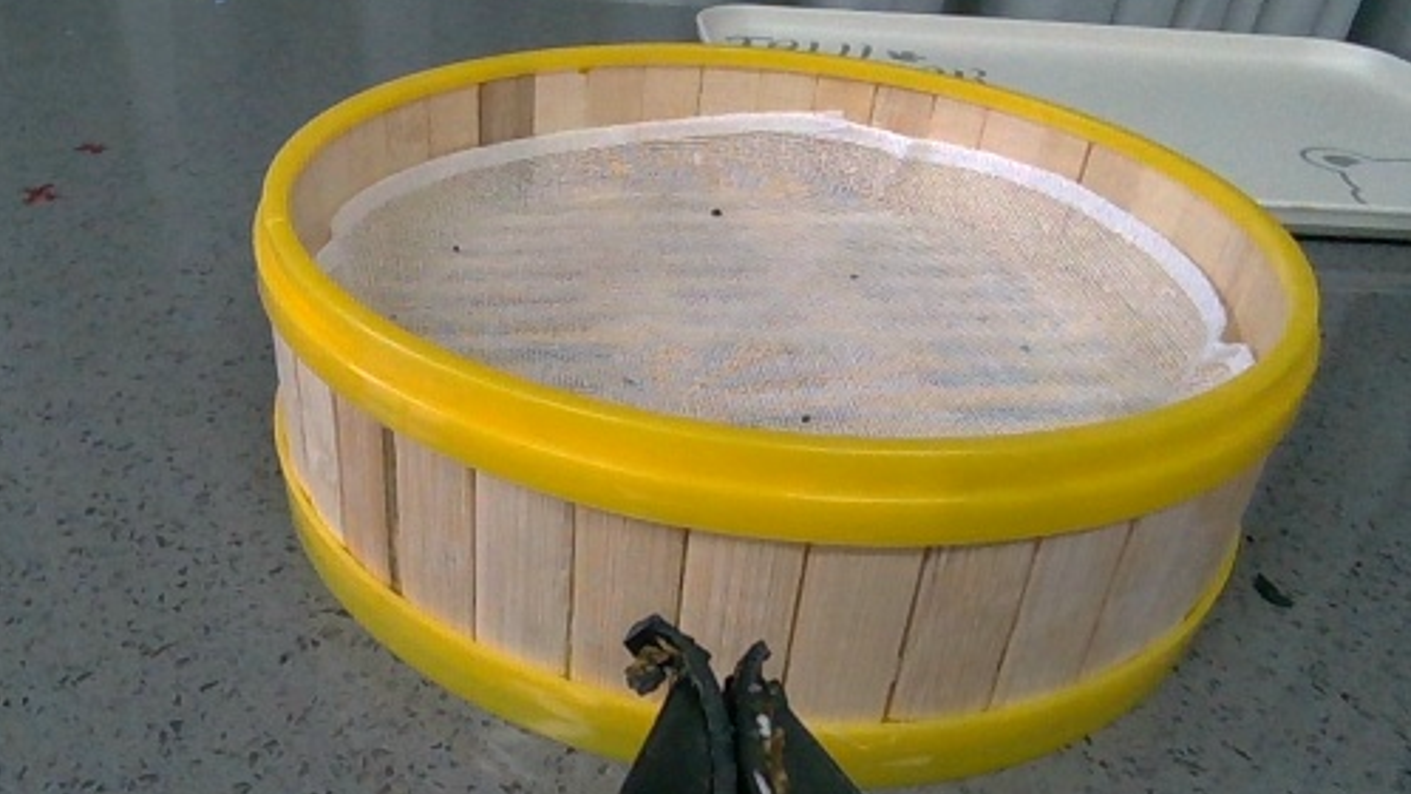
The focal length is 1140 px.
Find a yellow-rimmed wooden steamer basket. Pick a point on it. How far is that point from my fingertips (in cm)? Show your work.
Where the fingertips would meet: pixel (698, 712), depth ≈ 10.2 cm
Yellow-rimmed wooden steamer basket: pixel (961, 599), depth ≈ 17.1 cm
Ahead = object depth − fingertip depth = 17.1 − 10.2 = 6.9 cm
Right of the fingertips ≈ 4.6 cm
Down from the fingertips ≈ -0.2 cm
Straight-line distance = √(ahead² + right² + down²) = √(6.9² + 4.6² + (-0.2)²) = 8.3 cm
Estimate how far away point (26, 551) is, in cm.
23.0
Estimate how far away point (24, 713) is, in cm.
19.4
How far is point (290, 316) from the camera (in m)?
0.196
